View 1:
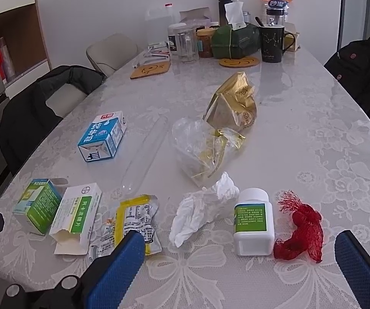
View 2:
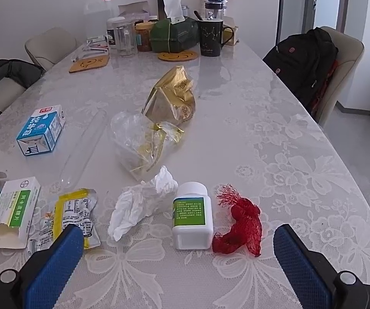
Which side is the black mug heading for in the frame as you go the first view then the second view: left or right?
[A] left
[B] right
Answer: A
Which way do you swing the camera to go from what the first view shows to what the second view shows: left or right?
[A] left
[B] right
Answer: B
